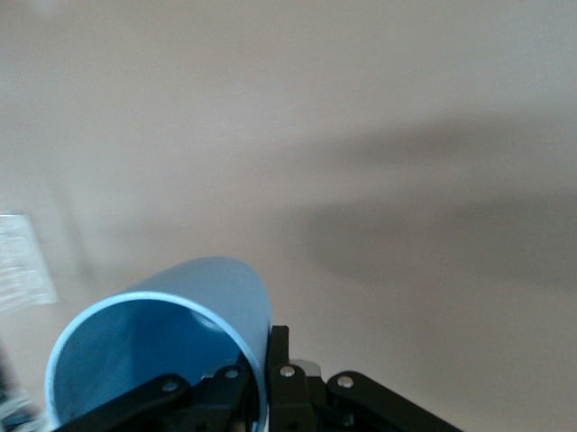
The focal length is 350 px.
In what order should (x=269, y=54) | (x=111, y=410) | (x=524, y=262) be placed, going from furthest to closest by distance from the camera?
(x=269, y=54) > (x=524, y=262) > (x=111, y=410)

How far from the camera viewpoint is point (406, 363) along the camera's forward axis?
13.79 inches

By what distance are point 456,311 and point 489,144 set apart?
5.76 inches

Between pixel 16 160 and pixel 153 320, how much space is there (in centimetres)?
77.9

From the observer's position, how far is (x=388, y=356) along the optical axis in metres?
0.360

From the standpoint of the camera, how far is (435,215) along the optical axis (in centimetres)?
29.3

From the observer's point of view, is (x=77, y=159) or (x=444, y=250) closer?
(x=444, y=250)

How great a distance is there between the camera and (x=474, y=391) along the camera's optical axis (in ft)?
1.045

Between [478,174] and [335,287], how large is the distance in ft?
0.589

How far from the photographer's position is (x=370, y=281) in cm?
34.5

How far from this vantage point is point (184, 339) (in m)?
0.195

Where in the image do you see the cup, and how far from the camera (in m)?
[170, 343], 0.189 m

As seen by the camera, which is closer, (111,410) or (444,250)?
(111,410)

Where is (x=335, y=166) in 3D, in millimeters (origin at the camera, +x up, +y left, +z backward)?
(48, -42, -330)

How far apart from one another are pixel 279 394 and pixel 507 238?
9.42 inches

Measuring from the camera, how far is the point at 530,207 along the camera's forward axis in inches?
9.97

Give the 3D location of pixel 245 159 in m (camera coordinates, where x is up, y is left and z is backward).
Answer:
(0.064, 0.050, -0.388)

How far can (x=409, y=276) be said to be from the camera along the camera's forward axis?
12.64 inches
